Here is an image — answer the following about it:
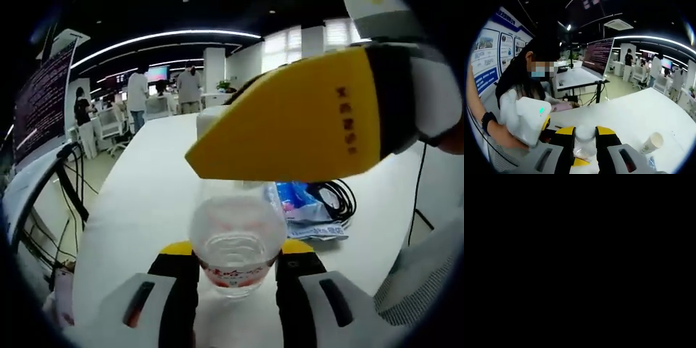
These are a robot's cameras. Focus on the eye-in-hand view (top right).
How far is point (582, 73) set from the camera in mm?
517

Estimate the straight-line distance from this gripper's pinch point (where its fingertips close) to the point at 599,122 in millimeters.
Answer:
227

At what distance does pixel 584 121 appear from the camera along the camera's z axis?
0.33 metres

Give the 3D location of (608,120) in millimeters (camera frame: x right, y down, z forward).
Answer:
(121, 144, 338)

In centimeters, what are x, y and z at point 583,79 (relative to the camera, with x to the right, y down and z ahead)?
(0.0, -5.9, 42.0)

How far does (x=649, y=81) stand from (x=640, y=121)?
108.94 inches

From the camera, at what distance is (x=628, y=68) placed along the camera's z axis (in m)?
2.85

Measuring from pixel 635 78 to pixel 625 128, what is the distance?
2869 mm

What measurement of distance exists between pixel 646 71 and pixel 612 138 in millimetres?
3114

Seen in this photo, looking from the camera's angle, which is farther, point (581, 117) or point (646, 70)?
point (646, 70)

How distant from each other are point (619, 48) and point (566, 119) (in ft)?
17.36

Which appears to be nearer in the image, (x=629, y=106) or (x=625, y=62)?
(x=629, y=106)

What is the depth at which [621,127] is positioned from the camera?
28.9 centimetres

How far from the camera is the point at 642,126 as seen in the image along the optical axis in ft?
0.89

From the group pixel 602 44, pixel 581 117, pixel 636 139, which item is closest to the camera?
pixel 636 139

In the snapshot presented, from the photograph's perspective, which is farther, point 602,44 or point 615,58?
point 615,58

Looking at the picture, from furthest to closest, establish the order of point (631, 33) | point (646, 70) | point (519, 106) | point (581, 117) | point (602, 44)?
point (631, 33) > point (646, 70) > point (602, 44) > point (581, 117) > point (519, 106)

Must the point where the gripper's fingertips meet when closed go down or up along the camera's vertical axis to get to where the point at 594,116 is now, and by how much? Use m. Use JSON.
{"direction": "down", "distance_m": 0.074}

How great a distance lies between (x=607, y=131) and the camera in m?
0.09

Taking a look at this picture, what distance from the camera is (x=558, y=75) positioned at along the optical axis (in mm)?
489

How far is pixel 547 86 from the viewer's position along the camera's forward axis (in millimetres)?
1367

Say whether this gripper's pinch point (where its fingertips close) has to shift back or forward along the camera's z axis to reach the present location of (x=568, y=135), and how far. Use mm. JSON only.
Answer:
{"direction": "back", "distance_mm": 50}

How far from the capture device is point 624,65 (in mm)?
3230

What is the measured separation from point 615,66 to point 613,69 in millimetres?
363

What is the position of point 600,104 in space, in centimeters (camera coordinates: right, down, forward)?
(10.0, 8.5, 45.8)

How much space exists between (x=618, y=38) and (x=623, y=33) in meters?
0.85

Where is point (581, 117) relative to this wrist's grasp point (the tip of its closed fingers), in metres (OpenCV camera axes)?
(-0.020, 0.077, 0.233)
